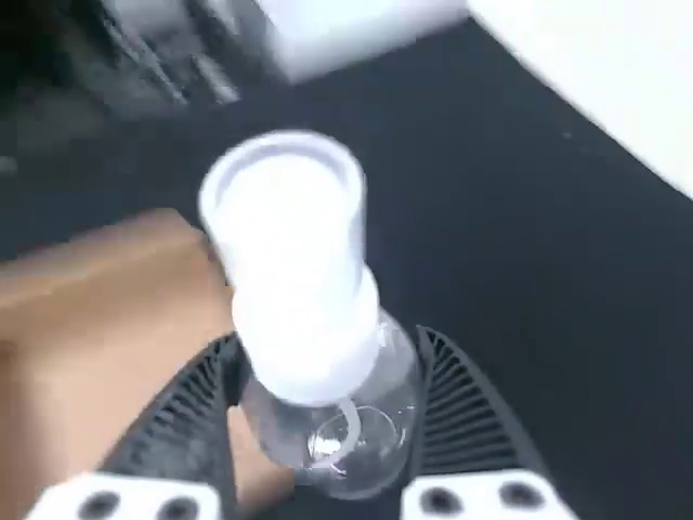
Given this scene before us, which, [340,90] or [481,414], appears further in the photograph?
[340,90]

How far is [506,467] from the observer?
0.257 ft

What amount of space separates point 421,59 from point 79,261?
12.26 inches

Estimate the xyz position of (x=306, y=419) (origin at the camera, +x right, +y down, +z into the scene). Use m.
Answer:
(-0.007, 0.036, 0.107)

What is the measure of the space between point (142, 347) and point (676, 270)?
0.343 m

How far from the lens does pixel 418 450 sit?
85 millimetres

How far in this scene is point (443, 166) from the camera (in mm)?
366

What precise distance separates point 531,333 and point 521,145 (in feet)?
0.498

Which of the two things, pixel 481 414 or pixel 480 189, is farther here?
pixel 480 189

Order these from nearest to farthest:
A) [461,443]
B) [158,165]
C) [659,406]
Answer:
[461,443] < [659,406] < [158,165]

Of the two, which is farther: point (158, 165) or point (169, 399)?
point (158, 165)

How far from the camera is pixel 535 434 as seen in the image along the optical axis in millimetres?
273

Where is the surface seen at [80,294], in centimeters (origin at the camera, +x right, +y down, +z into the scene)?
(-15.7, 2.4, 29.9)

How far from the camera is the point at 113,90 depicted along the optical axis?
144.0 centimetres

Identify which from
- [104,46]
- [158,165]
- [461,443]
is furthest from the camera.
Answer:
[104,46]

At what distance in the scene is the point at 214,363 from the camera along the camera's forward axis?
0.110 meters

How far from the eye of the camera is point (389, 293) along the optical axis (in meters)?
0.315

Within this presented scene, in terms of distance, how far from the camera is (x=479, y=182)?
1.177 ft

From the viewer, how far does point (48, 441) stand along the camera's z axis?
0.894 ft

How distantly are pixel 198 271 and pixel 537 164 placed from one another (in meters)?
0.256

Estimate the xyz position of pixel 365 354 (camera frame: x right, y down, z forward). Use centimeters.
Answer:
(0.5, 2.1, 10.1)

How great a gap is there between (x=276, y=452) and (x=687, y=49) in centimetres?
39.1

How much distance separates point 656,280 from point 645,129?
0.471 feet
